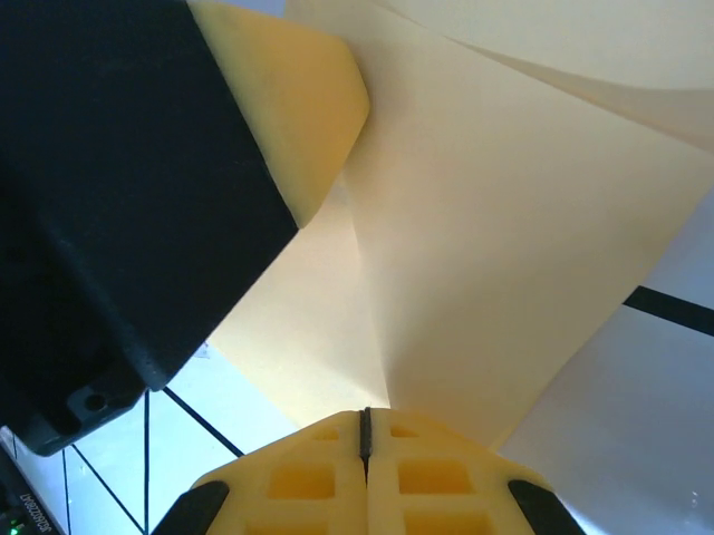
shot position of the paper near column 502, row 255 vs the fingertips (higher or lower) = higher
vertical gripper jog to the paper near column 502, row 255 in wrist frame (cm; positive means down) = -3.7
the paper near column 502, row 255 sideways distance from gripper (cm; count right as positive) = 2.6
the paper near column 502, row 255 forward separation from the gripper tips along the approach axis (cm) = 0.9
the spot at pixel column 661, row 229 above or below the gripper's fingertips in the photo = above
